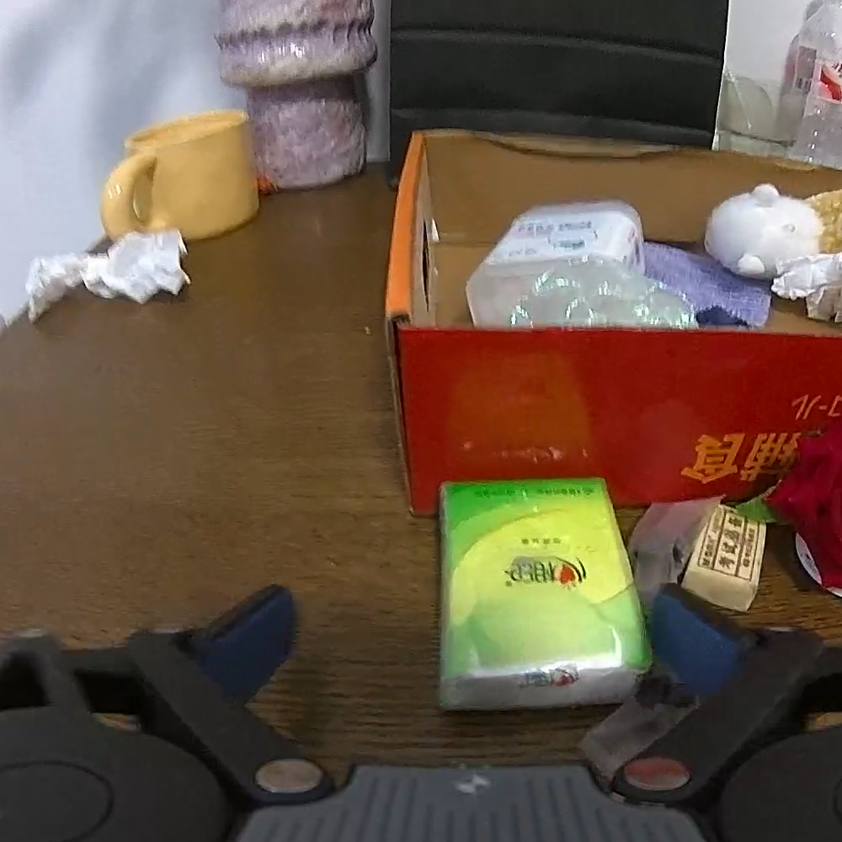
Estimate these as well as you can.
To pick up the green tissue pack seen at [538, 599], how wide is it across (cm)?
5.0 centimeters
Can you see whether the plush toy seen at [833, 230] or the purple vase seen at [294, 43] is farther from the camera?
The purple vase
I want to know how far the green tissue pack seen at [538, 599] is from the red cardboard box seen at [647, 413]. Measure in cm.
6.1 centimeters
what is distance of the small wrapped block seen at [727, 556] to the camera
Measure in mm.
172 millimeters
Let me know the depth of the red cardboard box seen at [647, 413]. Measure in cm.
17.3 centimeters
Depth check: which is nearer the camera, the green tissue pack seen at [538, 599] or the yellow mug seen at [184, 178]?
The green tissue pack
